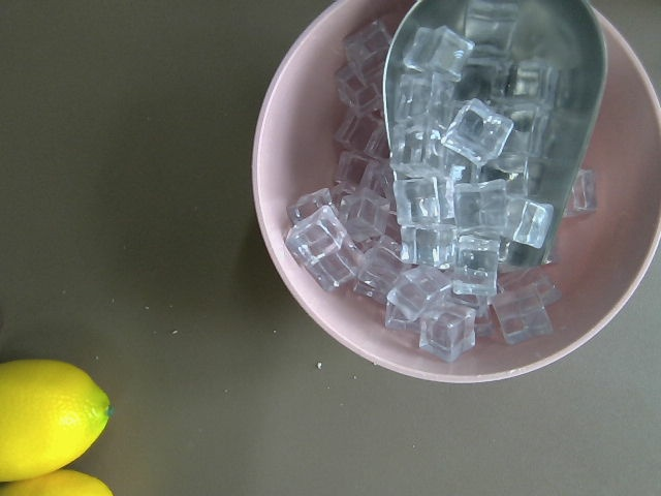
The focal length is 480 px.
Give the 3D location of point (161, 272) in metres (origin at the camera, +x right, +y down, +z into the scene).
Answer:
(-0.115, 0.017, 0.324)

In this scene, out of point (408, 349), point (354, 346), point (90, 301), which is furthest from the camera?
point (90, 301)

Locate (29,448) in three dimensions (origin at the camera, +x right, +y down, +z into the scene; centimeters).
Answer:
(-16.7, 11.2, 26.2)

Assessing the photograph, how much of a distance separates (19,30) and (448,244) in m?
0.315

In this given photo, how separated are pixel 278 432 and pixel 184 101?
0.767ft

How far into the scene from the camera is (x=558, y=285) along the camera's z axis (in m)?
0.274

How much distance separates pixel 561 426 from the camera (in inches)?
13.13

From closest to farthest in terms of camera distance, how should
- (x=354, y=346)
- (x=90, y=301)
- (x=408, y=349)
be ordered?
(x=354, y=346) → (x=408, y=349) → (x=90, y=301)

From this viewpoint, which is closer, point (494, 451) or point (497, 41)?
point (497, 41)

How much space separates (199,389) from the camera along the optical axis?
12.79 inches

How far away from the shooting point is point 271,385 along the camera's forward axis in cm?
32.6

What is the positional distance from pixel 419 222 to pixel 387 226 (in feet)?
0.096

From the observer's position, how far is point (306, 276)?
0.836 feet

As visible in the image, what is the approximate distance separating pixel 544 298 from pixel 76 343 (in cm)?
29.7

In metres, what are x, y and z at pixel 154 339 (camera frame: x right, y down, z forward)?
(-0.120, 0.063, 0.324)

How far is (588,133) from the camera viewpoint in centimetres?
22.7

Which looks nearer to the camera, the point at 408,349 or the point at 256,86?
the point at 408,349

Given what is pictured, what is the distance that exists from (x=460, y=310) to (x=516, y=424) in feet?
0.444

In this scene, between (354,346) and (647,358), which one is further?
(647,358)

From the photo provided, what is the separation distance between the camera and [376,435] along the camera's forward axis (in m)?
0.329

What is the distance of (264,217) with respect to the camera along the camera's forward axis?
228 mm

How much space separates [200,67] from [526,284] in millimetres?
249

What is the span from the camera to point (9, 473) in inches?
10.42
